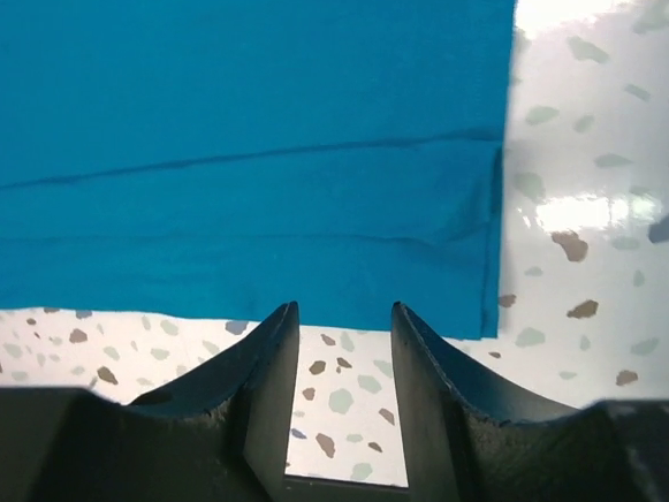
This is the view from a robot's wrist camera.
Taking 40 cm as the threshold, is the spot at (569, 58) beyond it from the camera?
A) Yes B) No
B)
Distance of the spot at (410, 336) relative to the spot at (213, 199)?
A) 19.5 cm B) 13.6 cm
A)
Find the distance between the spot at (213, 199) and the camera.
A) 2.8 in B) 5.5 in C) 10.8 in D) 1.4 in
C)
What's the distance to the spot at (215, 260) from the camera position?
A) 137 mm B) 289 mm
B)
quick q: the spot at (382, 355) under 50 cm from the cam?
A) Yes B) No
A)
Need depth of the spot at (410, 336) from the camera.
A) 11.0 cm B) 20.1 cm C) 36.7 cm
A)
